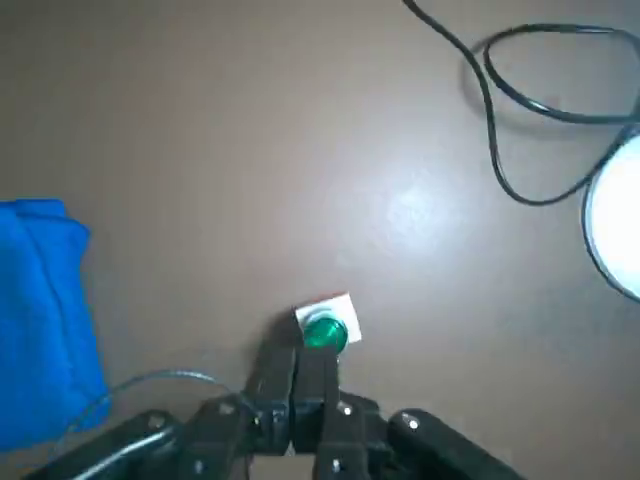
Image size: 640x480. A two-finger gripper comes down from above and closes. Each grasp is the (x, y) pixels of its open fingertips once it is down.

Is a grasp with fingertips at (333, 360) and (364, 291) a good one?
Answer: Yes

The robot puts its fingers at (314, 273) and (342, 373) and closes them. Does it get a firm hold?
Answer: Yes

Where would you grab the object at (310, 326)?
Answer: [[319, 291], [336, 354]]

